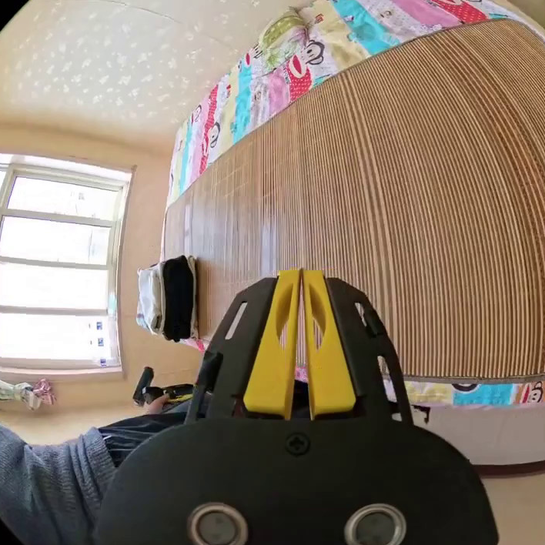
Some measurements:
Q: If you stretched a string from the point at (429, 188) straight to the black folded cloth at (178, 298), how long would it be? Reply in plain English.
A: approx 1074 millimeters
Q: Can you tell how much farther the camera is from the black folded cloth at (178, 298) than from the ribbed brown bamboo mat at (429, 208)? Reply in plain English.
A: Depth difference is 664 millimeters.
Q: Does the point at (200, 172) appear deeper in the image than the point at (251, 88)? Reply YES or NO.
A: YES
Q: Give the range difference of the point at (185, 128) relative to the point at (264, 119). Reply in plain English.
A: The point at (185, 128) is 804 millimeters farther back.
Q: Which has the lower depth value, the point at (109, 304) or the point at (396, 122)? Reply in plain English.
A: It looks like the point at (396, 122) is nearer.
